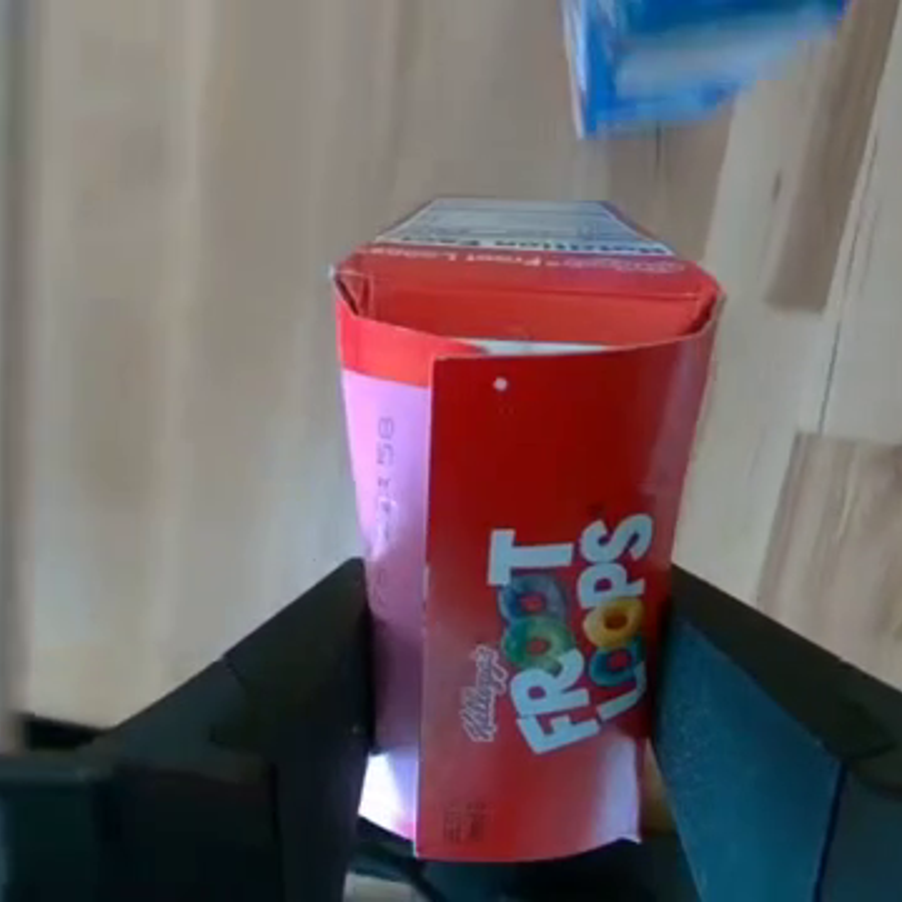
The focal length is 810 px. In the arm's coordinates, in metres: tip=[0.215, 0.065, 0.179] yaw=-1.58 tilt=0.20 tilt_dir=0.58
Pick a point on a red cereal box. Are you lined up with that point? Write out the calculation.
Red cereal box: at (527, 542)
Where the gripper would land: (516, 600)
Offset right in the image: about 0.002 m
Offset up in the image: about 0.015 m
Image right, in the arm's axes = (cos(yaw), sin(yaw)) = (cos(-1.58), sin(-1.58)) = (-0.009, -1.000)
Image up, in the arm's axes = (-sin(yaw), cos(yaw)) = (1.000, -0.009)
Move = offset right * image right + offset up * image up = 0.002 * (-0.009, -1.000) + 0.015 * (1.000, -0.009) = (0.015, -0.002) m
Goal = tip + move = (0.215, 0.065) + (0.015, -0.002) = (0.230, 0.063) m
Length of the move = sqrt(0.015^2 + (-0.002)^2) = 0.015 m
Lined up (within 0.02 m)? 0.015 < 0.02, so yes
